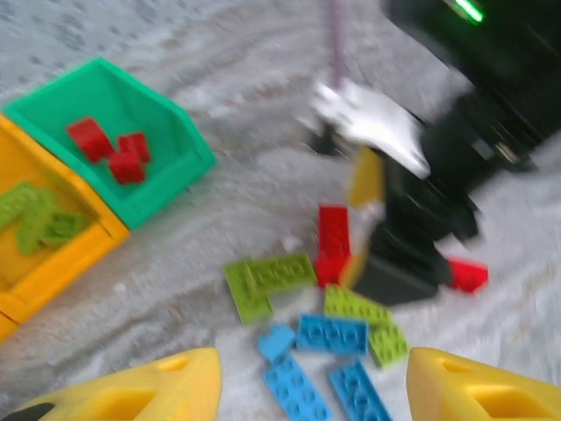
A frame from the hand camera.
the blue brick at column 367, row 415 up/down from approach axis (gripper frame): Down by 20.4 cm
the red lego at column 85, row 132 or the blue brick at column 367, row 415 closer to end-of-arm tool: The blue brick
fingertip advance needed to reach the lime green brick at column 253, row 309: 22.3 cm
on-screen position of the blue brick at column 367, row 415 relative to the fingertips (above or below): Below
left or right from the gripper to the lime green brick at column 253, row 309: Left
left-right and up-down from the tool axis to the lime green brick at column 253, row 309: Left by 5.7 cm, down by 15.4 cm
